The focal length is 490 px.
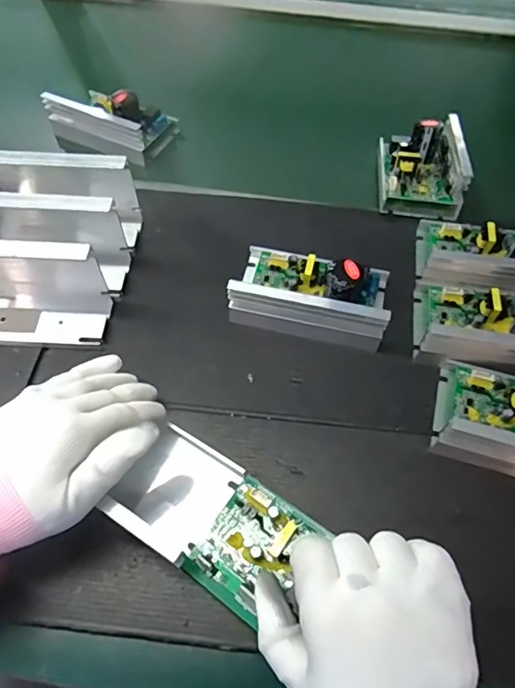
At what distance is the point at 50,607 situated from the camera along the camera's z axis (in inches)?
12.58

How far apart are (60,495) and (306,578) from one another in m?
0.143

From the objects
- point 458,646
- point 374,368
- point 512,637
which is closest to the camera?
point 458,646

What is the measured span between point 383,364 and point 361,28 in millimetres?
567

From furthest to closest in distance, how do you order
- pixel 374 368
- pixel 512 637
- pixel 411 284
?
pixel 411 284 → pixel 374 368 → pixel 512 637

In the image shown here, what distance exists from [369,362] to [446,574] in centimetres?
19.8

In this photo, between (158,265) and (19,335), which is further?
(158,265)

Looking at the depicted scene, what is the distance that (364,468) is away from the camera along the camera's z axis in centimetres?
36.8

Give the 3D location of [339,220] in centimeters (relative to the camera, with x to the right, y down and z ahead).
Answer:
(8.1, -12.3, 49.2)

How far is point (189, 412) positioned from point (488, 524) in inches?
9.11

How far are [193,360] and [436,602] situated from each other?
0.824ft

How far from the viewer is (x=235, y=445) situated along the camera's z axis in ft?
1.225

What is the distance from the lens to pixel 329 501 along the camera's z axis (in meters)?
0.355

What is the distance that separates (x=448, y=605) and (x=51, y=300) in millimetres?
370

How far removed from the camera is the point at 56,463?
0.920ft

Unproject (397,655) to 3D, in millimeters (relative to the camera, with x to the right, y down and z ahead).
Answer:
(60, 132, 210)

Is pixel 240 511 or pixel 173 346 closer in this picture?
pixel 240 511

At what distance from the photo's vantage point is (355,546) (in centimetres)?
25.6

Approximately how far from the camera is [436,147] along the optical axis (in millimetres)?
514

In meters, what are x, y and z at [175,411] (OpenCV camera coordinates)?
(-0.063, 0.052, 0.381)

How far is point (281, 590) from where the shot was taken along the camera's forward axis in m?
0.266

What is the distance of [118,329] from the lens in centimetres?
42.4

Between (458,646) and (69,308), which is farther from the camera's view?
(69,308)
